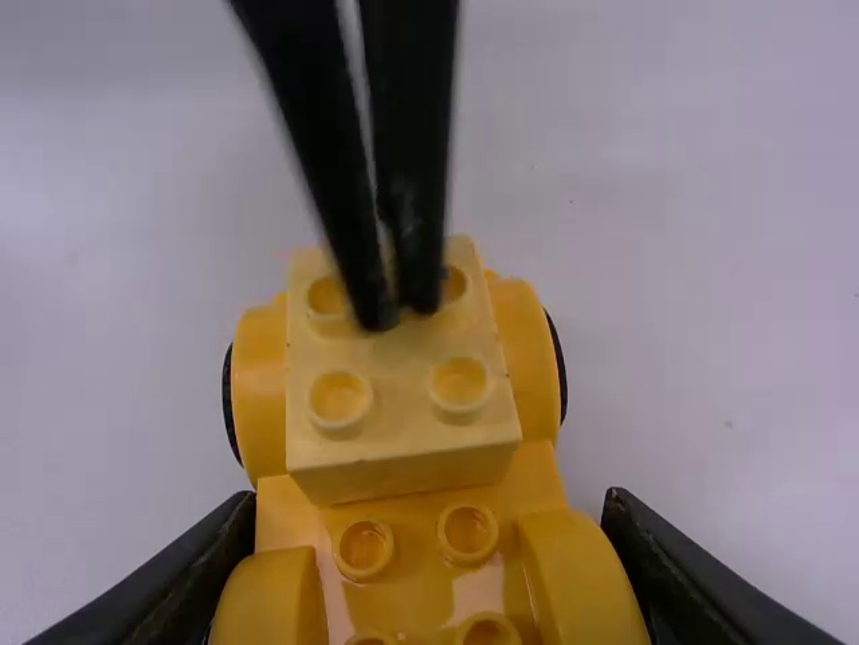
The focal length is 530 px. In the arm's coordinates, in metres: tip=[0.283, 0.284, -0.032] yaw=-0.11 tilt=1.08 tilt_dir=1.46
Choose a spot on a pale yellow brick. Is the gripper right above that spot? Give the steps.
Pale yellow brick: pixel (399, 393)
Spot straight below the gripper: (435, 521)
Gap right in the picture ≈ -0.005 m
Gap up in the picture ≈ 0.009 m
Picture right, in the arm's axes = (cos(yaw), sin(yaw)) = (cos(-0.11), sin(-0.11)) = (0.994, -0.110)
Picture up, in the arm's axes = (-sin(yaw), cos(yaw)) = (0.110, 0.994)
Move = gap right × picture right + gap up × picture up = -0.005 × (0.994, -0.110) + 0.009 × (0.110, 0.994) = (-0.004, 0.009) m
Goal = tip + move = (0.283, 0.284) + (-0.004, 0.009) = (0.279, 0.293) m
Length of the move = √((-0.004)² + 0.009²) = 0.010 m
Lined up (within 0.02 m)? 0.010 < 0.02, so yes
